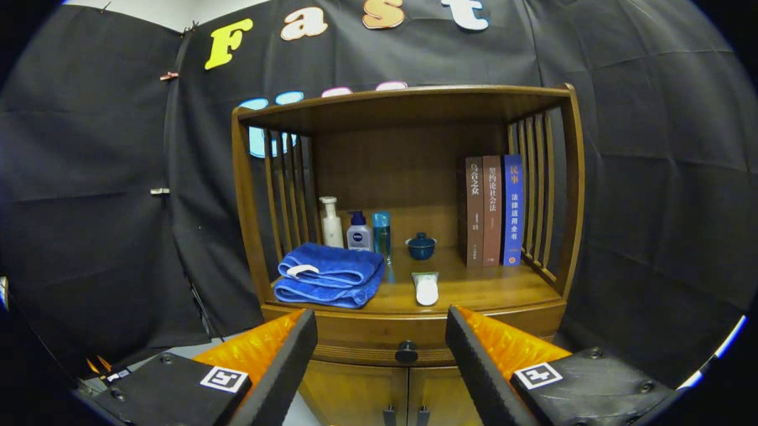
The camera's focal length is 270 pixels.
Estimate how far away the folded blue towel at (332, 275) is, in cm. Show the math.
Physical size ~ 19.9 cm
Endpoints: (277, 270), (382, 281)
Size in the image = sqrt((382 - 277)**2 + (281 - 270)**2) = 106 px
Distance from the camera = focal length * physical size / size in the image = 270 * 19.9 / 106 = 50.7 cm
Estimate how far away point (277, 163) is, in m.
0.557
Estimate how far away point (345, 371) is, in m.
0.423
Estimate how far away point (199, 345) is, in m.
1.159
